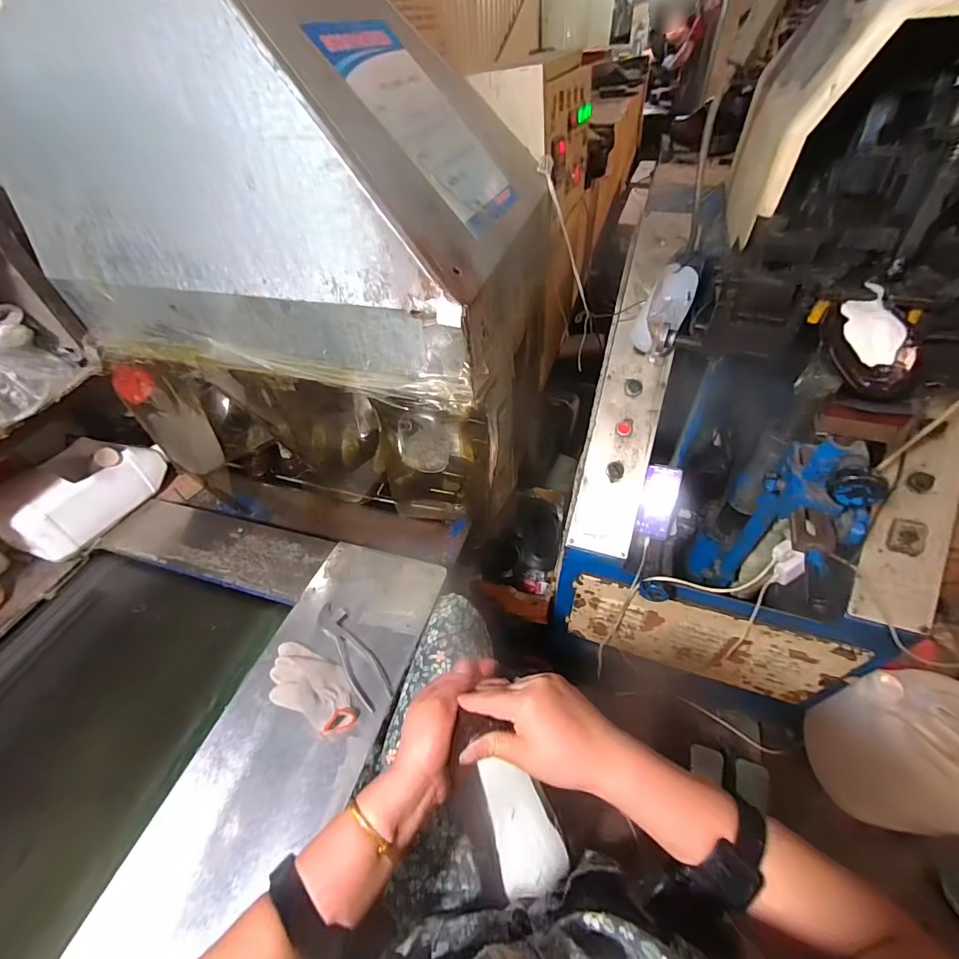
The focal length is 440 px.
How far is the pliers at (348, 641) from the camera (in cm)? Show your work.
Opposite edges: (330, 602), (389, 703)
Real span parallel to the image plane: about 17.7 cm
Apparent span = sqrt((389 - 330)^2 + (703 - 602)^2) = 117 px
Depth = focal length * real span / apparent span = 440 * 17.7 / 117 = 66.6 cm
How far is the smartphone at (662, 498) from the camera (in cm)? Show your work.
Opposite edges: (665, 466), (652, 538)
Real span parallel to the image plane: about 16.1 cm
Apparent span = sqrt((665 - 652)^2 + (538 - 466)^2) = 73 px
Depth = focal length * real span / apparent span = 440 * 16.1 / 73 = 97.0 cm
